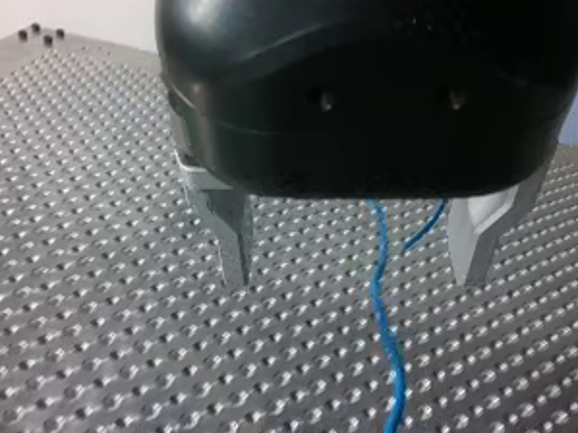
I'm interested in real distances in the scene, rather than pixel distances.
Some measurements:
dist the spot at pixel x=155, y=408 to the spot at pixel x=171, y=279:
0.103 metres
farther from viewpoint the spot at pixel x=134, y=184 vs the spot at pixel x=256, y=47:
the spot at pixel x=134, y=184
real distance the spot at pixel x=194, y=215 to the spot at pixel x=134, y=184:
0.060 metres
farther target (the spot at pixel x=171, y=279, the spot at pixel x=155, y=408):
the spot at pixel x=171, y=279
